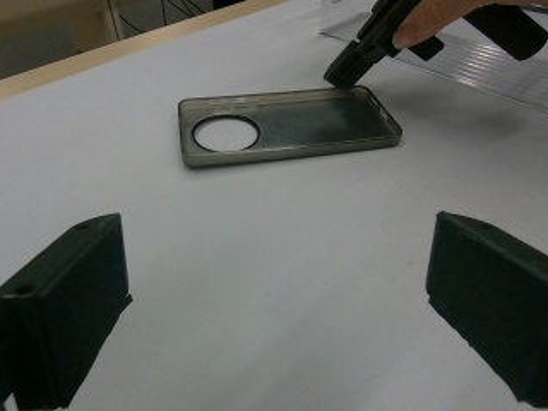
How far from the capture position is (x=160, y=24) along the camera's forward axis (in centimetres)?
196.4

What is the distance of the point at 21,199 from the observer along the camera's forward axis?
9.40 inches

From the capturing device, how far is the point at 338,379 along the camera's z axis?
0.550 feet

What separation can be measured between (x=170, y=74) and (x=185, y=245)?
0.726 ft

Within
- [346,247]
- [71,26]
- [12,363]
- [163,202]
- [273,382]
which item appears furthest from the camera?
[71,26]

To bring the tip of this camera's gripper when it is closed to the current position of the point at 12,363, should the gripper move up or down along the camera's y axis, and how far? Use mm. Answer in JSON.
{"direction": "down", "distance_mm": 20}

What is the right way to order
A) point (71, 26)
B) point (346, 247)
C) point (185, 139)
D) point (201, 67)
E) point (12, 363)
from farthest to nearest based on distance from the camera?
point (71, 26)
point (201, 67)
point (185, 139)
point (346, 247)
point (12, 363)

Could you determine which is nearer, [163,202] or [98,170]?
[163,202]

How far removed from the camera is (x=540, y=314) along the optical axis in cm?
6.8

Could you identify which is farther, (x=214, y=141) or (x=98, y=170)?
(x=214, y=141)

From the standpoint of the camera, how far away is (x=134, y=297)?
0.630 ft

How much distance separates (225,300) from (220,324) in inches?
0.54

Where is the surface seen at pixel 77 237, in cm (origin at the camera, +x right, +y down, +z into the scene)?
(-4.4, 0.7, 8.0)

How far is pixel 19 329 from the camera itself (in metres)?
0.060

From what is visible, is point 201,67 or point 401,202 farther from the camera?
point 201,67

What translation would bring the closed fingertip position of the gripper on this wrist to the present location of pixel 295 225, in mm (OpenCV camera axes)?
(11, 5, 117)

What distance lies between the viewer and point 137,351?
0.171 m

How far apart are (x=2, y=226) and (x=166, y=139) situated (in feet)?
0.421

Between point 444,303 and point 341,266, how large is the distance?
11.7 centimetres

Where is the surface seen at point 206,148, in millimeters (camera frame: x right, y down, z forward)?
(-52, -44, 280)

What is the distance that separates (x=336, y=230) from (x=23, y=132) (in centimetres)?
26.5

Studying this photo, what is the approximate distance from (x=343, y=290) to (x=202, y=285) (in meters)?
0.075

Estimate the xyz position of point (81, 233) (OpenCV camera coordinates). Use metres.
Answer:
(-0.044, 0.006, 0.082)

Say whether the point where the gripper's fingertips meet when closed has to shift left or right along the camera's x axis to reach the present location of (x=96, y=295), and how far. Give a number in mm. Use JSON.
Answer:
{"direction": "left", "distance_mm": 40}

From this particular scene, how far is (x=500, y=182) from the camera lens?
267 millimetres

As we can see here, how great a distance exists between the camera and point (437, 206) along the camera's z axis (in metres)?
0.248

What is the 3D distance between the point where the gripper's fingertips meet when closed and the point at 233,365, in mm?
89
